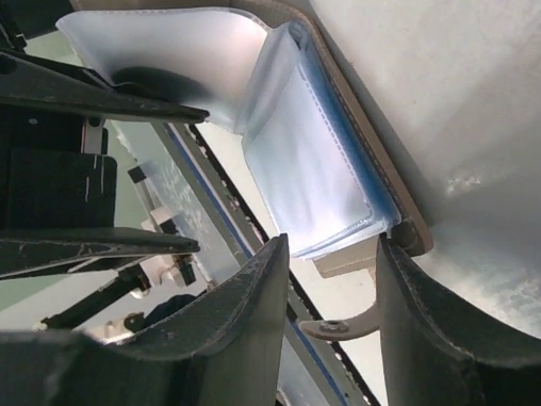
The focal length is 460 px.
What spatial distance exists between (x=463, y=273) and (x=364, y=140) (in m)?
0.050

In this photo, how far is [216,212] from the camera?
0.409 m

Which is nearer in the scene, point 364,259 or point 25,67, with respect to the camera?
point 364,259

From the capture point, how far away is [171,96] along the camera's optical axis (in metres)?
0.206

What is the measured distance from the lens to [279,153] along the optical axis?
17.8 cm

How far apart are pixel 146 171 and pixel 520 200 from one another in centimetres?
76.6

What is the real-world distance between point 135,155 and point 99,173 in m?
0.624

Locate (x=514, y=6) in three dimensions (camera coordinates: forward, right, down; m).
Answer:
(0.076, 0.044, -0.035)

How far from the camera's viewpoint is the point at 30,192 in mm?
231

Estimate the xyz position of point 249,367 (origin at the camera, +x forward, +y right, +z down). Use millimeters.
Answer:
(80, -3, 28)

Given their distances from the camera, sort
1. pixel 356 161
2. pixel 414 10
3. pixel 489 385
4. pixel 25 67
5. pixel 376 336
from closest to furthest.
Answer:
pixel 489 385, pixel 414 10, pixel 356 161, pixel 25 67, pixel 376 336

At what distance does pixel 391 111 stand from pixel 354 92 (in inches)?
0.67

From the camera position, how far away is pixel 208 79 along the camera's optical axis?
18.1cm

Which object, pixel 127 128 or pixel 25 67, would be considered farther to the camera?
pixel 127 128

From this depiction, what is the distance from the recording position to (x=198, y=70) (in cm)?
17.8

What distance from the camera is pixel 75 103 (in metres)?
0.198

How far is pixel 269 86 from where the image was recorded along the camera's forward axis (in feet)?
0.530

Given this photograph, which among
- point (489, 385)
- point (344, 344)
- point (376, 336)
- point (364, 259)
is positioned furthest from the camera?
point (344, 344)

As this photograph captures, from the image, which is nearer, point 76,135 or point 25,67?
point 25,67

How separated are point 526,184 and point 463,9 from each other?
40mm

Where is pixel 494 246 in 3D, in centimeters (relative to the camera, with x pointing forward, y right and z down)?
(11.3, 5.8, 1.1)

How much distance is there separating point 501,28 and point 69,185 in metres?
0.215

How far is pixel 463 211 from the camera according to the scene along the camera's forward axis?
11.7 centimetres
